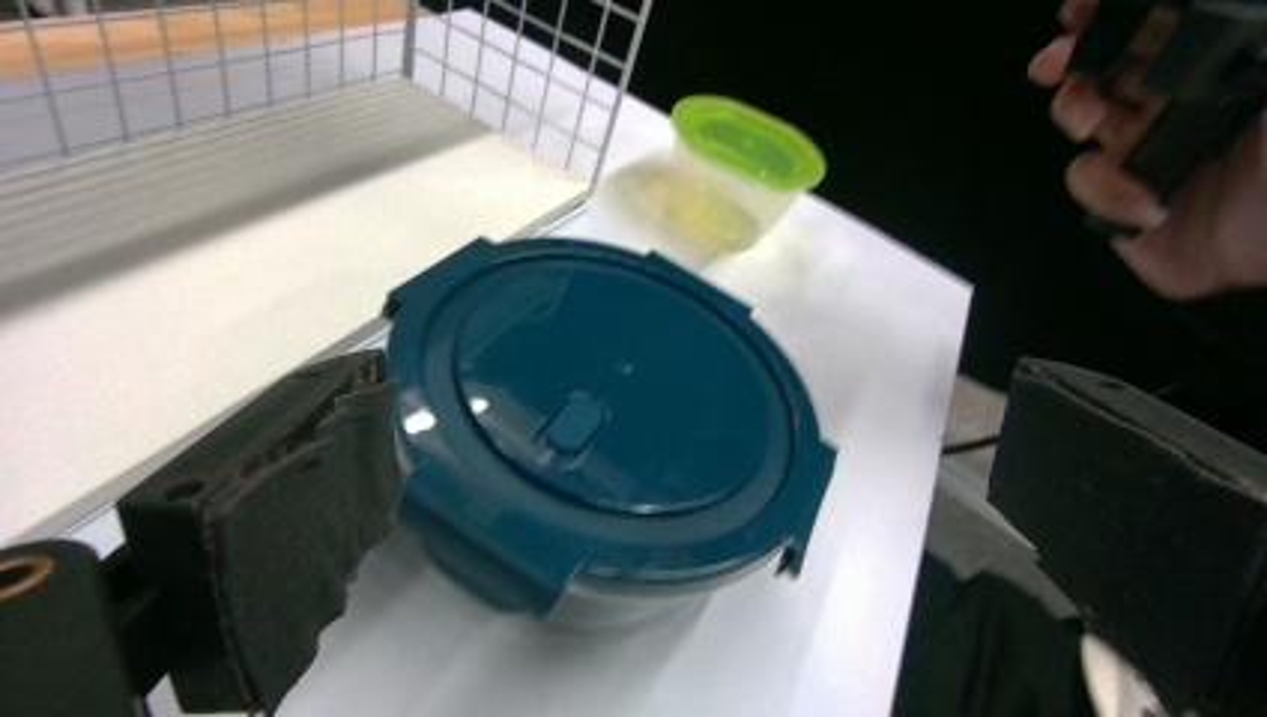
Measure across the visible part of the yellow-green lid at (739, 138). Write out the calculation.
Real size ≈ 10.4 cm
Endpoints: (673, 110), (824, 175)
Apparent size = √((824 - 673)² + (175 - 110)²) = 164 px
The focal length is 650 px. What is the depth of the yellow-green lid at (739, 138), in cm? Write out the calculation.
Depth = focal length × real size / apparent size = 650 × 10.4 / 164 = 41.2 cm
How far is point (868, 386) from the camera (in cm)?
37.3
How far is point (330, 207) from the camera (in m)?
0.31
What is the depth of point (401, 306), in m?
0.21
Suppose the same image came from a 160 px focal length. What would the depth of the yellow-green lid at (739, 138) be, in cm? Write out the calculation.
Depth = focal length × real size / apparent size = 160 × 10.4 / 164 = 10.1 cm
